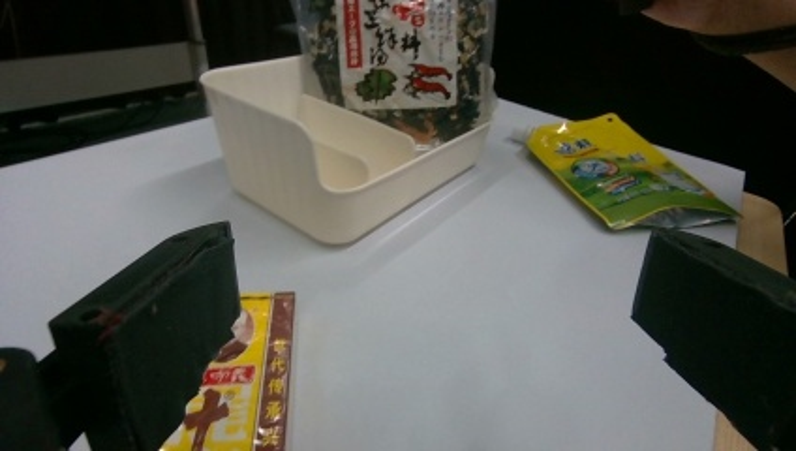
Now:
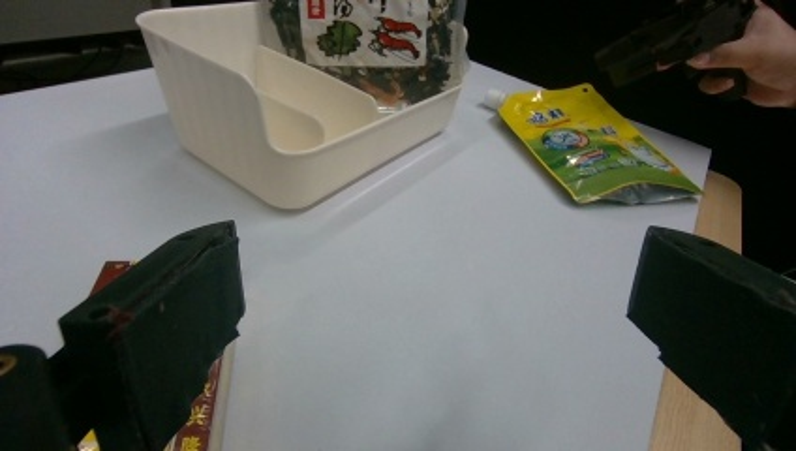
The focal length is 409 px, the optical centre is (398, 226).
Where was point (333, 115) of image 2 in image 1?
[372, 154]
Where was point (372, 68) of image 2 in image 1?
[406, 110]
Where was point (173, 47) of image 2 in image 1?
[233, 100]
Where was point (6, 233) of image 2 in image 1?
[88, 272]
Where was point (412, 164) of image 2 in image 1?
[447, 197]
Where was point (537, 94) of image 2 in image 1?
[563, 126]
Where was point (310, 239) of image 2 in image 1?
[357, 271]
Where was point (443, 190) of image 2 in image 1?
[480, 221]
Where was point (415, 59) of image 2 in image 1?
[447, 99]
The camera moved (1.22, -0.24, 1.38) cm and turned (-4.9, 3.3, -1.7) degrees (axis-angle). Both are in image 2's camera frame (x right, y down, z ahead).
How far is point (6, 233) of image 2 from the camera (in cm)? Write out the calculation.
Match in image 1: (88, 272)
Lens distortion: small
With the camera's turn undone = (88, 272) rotated by (4.9, -3.3, 1.7) degrees = (50, 228)
Disparity in x = 50 − 6 = 44 px
Pixels from centre = 50 − 398 = -348 px
Depth = (focal length × move right − pixels from centre × move ahead) / disparity = (409 × 1.22 − (-348) × 1.38) / 44 = (498.98 − (-480.24)) / 44 = 979.22 / 44 = 22.3 cm
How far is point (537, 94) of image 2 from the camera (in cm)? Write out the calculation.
Match in image 1: (563, 126)
Lens distortion: small
With the camera's turn undone = (563, 126) rotated by (4.9, -3.3, 1.7) degrees = (543, 95)
Disparity in x = 543 − 537 = 6 px, too small to triangulate
Depth by eye ≈ 47.1 cm
